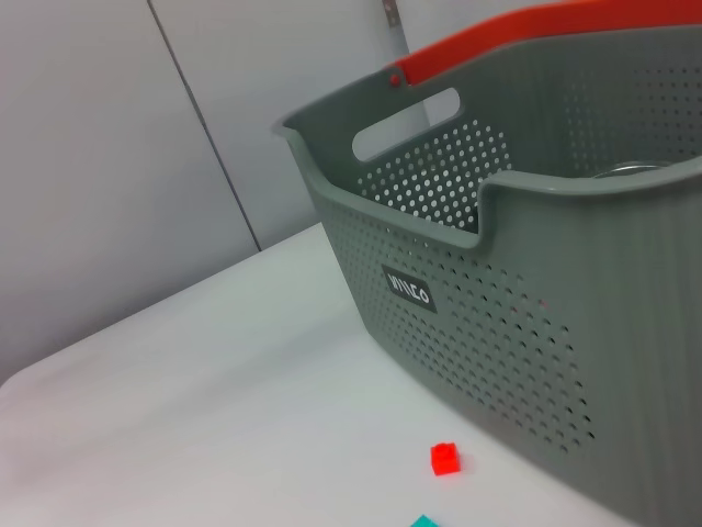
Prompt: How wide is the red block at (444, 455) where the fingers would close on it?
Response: 17 mm

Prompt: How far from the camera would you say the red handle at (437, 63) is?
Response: 552 mm

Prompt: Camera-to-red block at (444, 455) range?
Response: 400 mm

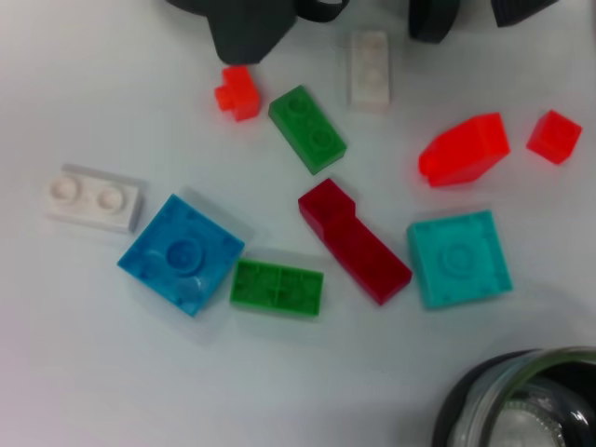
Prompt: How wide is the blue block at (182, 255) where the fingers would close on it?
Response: 33 mm

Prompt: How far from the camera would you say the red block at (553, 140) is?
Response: 231 mm

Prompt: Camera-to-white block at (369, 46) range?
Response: 241 mm

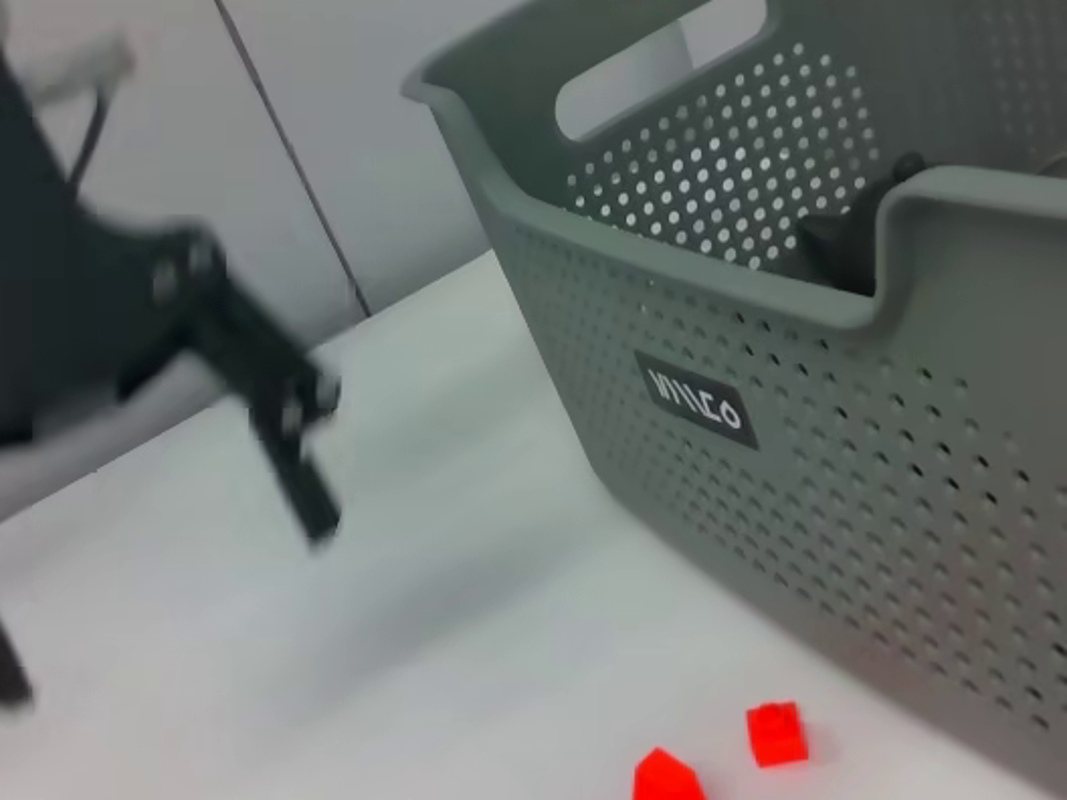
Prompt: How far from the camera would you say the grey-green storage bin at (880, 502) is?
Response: 307 mm

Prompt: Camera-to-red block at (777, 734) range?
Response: 372 mm

